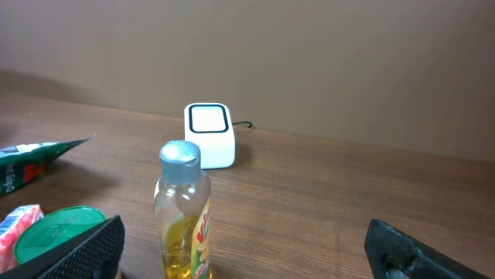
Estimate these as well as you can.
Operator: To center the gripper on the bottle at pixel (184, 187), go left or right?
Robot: left
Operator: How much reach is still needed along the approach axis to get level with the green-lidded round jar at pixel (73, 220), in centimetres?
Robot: about 10.1 centimetres
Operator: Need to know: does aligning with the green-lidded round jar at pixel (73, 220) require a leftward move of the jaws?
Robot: yes
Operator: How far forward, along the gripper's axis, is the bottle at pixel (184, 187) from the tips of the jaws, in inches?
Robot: about 3.6 inches
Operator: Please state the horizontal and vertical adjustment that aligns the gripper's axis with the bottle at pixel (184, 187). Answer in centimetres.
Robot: left by 4.8 centimetres; down by 4.5 centimetres
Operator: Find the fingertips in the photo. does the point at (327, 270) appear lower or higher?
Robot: lower
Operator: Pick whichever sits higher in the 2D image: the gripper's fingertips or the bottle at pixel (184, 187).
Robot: the bottle at pixel (184, 187)
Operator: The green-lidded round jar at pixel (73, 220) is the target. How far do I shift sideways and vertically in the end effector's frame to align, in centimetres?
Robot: left by 15.6 centimetres; down by 8.9 centimetres
